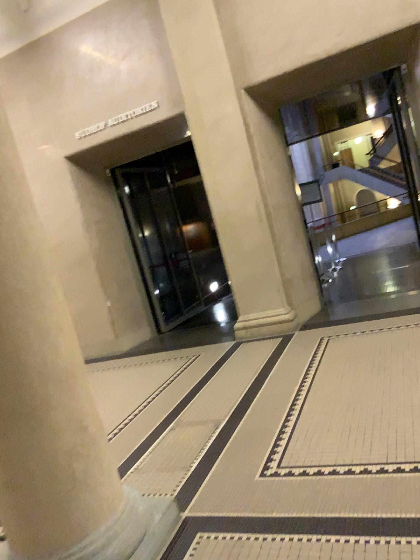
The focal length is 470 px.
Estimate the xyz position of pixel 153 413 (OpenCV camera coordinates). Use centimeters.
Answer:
(-45, 114, 381)

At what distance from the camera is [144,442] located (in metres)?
3.30

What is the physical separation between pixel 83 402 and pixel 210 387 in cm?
214

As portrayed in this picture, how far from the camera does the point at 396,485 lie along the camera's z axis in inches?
85.5

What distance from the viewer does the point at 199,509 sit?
7.79 feet

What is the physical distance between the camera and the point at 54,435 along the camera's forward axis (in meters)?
1.93

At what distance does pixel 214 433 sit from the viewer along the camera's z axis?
3.19 m

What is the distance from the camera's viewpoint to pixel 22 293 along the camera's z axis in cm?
189

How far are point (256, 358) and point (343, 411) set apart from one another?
1.58 m

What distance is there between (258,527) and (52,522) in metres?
0.90

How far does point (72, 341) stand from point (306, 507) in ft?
4.35

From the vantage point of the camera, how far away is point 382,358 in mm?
3689

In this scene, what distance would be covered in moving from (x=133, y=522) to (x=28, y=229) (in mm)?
1364

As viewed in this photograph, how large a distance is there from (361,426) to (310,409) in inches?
18.2

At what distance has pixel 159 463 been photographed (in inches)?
116

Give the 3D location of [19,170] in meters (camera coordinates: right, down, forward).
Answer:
(-0.78, -0.43, 1.94)

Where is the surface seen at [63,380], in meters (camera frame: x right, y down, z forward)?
(-0.61, 0.45, 1.98)

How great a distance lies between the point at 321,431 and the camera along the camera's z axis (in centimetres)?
284
